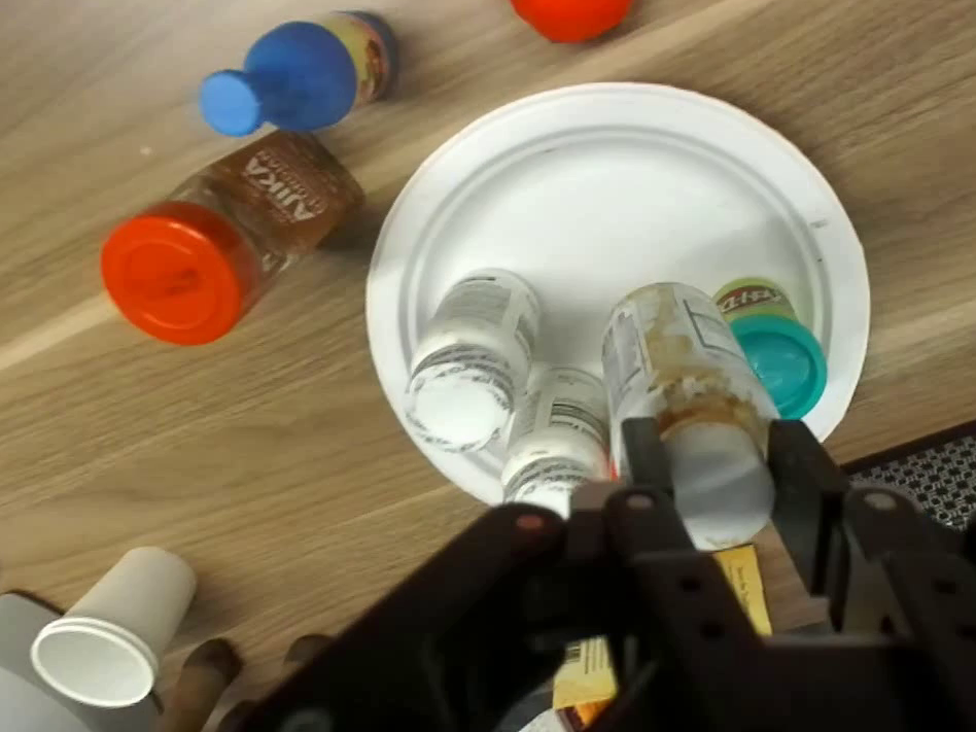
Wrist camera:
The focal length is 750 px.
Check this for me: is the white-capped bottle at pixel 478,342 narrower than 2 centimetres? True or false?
False
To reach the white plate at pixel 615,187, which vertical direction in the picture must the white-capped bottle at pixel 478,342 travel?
up
